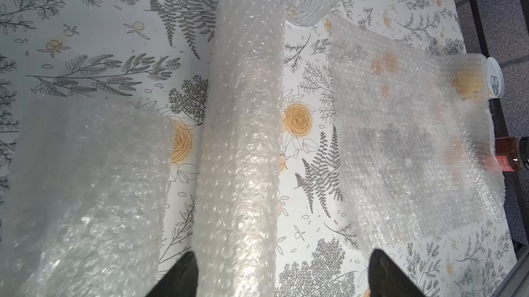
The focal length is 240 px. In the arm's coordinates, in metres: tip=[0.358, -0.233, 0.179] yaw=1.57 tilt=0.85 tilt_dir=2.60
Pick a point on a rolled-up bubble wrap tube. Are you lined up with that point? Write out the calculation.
Rolled-up bubble wrap tube: at (234, 228)
Spot straight below the gripper: (208, 222)
Gap right in the image ≈ 0.017 m
Gap up in the image ≈ -0.004 m
Image right, in the arm's axes = (cos(yaw), sin(yaw)) = (cos(1.57), sin(1.57)) = (0.001, 1.000)
Image up, in the arm's axes = (-sin(yaw), cos(yaw)) = (-1.000, 0.001)
Move = gap right * image right + gap up * image up = 0.017 * (0.001, 1.000) + (-0.004) * (-1.000, 0.001) = (0.004, 0.017) m
Goal = tip + move = (0.358, -0.233) + (0.004, 0.017) = (0.362, -0.216) m
Length of the move = sqrt(0.004^2 + 0.017^2) = 0.017 m
Lined up (within 0.02 m)? 0.017 < 0.02, so yes
